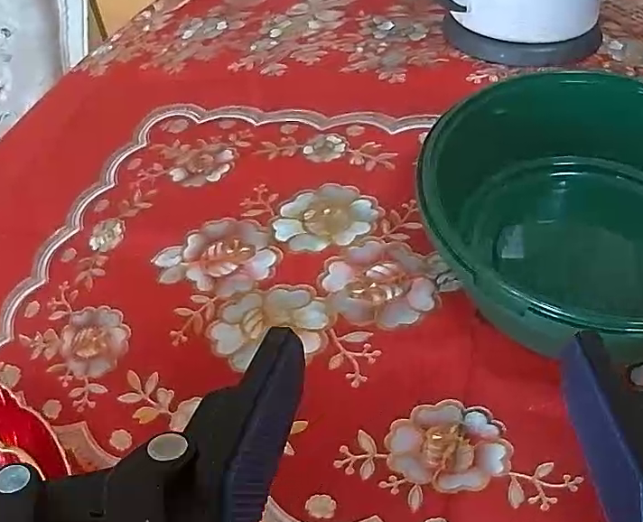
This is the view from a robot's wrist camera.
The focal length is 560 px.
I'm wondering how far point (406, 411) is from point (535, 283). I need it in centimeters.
approximately 9.1 cm

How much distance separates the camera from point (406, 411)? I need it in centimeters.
approximately 23.2 cm

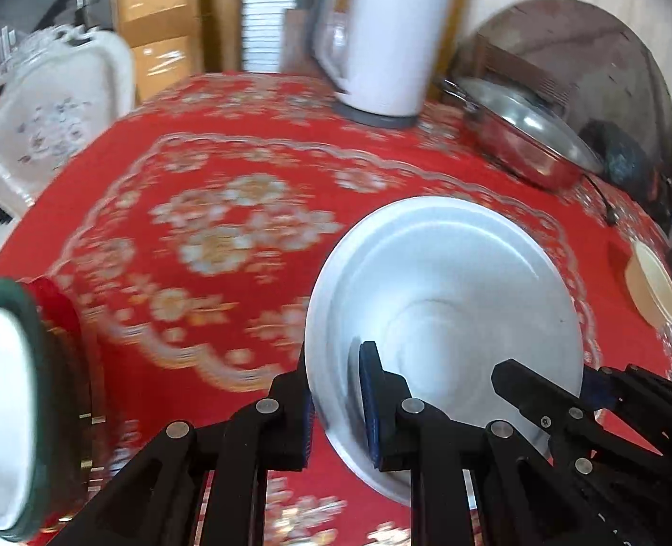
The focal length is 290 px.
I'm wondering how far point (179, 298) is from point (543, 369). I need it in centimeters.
approximately 23.5 cm

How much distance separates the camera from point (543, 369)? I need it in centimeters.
approximately 11.7 cm

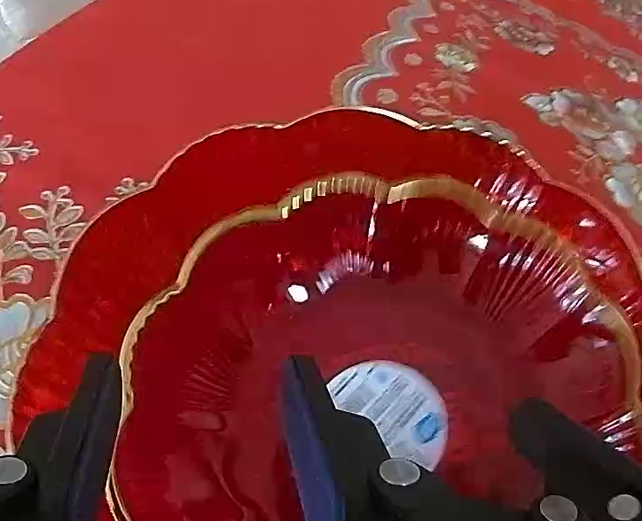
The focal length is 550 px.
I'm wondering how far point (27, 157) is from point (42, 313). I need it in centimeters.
approximately 8.2 cm

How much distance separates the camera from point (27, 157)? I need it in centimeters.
approximately 21.2 cm

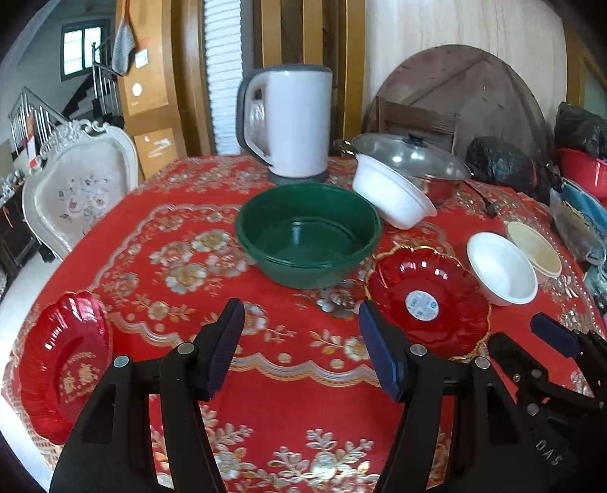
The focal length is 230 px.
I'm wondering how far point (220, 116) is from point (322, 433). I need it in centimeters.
approximately 114.3 cm

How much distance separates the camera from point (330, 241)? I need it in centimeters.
approximately 32.8 cm

